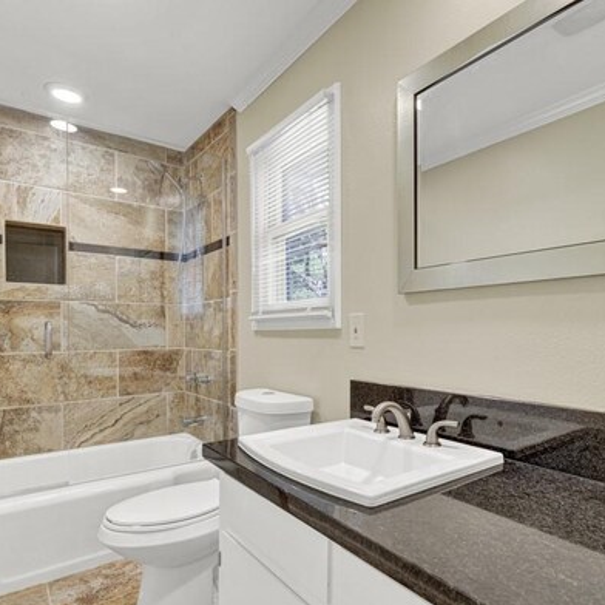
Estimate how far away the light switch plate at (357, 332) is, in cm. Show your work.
Edge pixels: (356, 312), (356, 348)
Real span ≈ 13.9 cm
Span in pixels = 348 - 312 = 36 px
Focal length ≈ 440 px
Depth = focal length · real span / span in pixels = 440 · 13.9 / 36 = 169.9 cm
